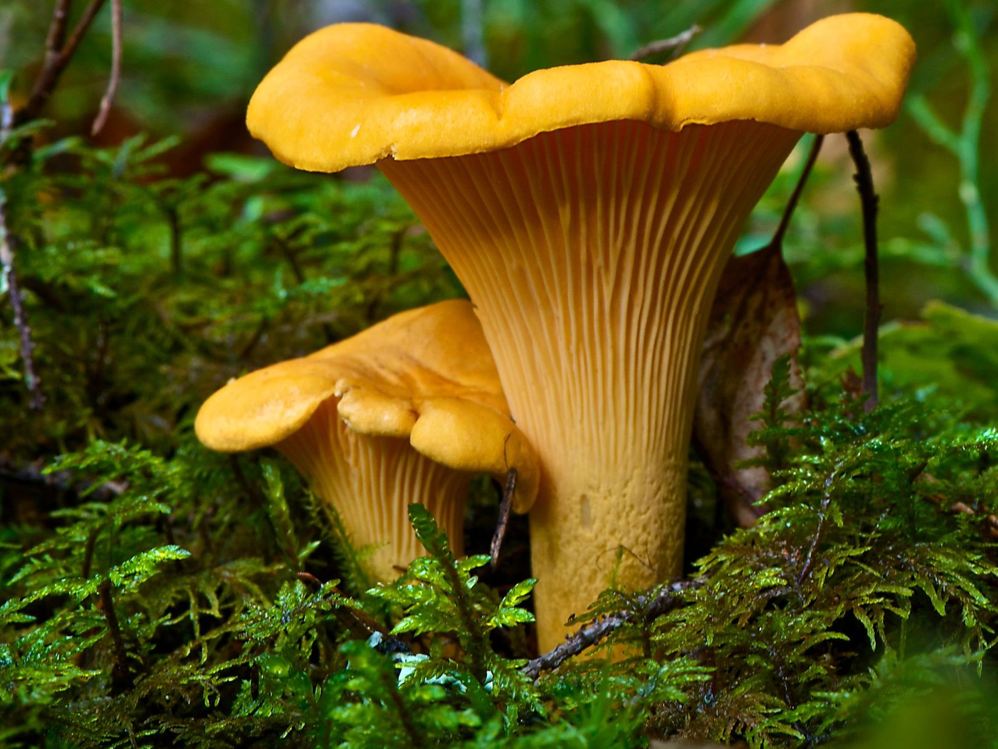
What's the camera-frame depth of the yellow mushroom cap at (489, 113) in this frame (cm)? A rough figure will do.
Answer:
Approximately 10 centimetres.
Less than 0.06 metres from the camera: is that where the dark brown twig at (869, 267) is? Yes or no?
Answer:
no
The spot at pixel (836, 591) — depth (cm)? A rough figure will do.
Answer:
Estimated at 12 centimetres.
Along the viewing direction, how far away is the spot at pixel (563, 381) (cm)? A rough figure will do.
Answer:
About 13 centimetres from the camera.
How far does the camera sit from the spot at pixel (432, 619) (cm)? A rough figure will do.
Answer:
11 centimetres or so.
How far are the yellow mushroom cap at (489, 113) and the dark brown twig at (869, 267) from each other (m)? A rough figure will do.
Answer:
They're about 0.06 metres apart.
